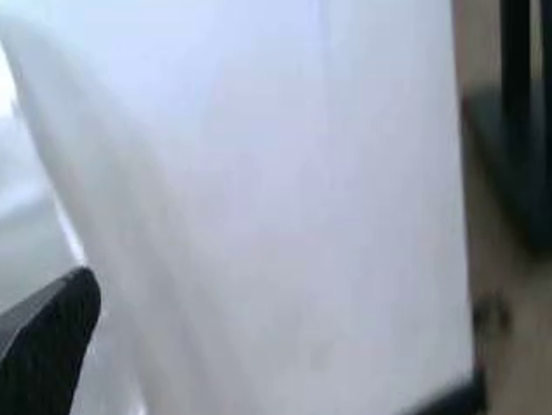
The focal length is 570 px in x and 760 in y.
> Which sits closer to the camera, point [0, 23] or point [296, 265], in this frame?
point [0, 23]
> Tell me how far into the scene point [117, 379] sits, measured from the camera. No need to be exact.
43 centimeters
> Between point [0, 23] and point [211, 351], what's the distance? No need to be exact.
26 centimeters
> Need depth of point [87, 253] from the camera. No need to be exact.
45 centimeters
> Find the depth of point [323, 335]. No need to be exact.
55 centimeters
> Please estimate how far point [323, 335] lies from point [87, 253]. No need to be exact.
23 centimeters
